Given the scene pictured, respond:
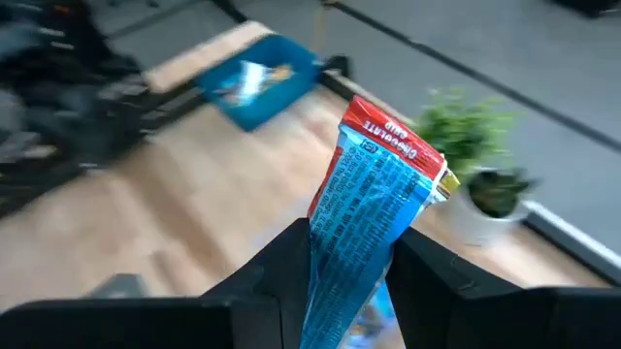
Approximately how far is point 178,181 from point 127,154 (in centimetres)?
13.0

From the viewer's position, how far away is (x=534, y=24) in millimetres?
2106

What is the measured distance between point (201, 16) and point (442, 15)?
1841 millimetres

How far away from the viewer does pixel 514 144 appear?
61.02 inches

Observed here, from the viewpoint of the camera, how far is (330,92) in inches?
24.03

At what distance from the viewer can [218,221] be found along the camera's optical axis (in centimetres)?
46.7

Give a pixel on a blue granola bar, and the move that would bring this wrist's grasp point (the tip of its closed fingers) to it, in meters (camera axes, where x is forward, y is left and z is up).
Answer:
(374, 207), offset (-0.018, -0.006, 0.009)

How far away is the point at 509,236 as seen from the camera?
0.412 m

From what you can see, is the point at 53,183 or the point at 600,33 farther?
the point at 600,33

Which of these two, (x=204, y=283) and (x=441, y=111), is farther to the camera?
(x=204, y=283)

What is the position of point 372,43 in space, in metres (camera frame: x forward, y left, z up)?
(2.136, -0.379, 0.901)

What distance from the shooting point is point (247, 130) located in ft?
1.848

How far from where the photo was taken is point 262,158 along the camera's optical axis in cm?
53.0

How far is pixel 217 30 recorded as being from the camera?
2.337 metres

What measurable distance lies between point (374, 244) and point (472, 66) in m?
2.167

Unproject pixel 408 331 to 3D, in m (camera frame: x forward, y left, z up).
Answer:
(0.081, -0.024, -0.040)

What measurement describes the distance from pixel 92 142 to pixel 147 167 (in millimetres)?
217
